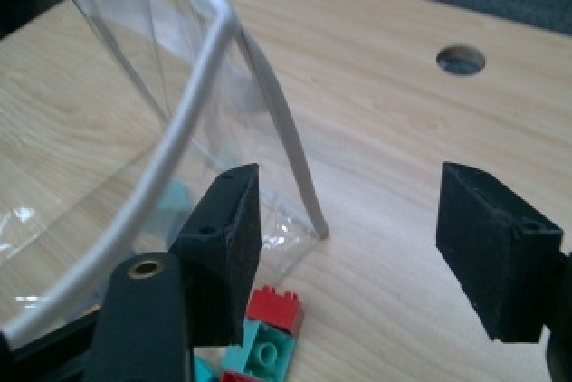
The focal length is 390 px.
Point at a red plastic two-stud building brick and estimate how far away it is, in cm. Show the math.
Pixel: (276, 308)
Edges: (270, 325), (282, 295)
Apparent size = √((282 - 270)² + (325 - 295)²) = 32 px
True size ≈ 2.0 cm
Distance from the camera = focal length · true size / apparent size = 390 · 2.0 / 32 = 24.4 cm
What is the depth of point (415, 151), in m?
0.35
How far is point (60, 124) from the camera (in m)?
0.42
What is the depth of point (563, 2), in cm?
146.2
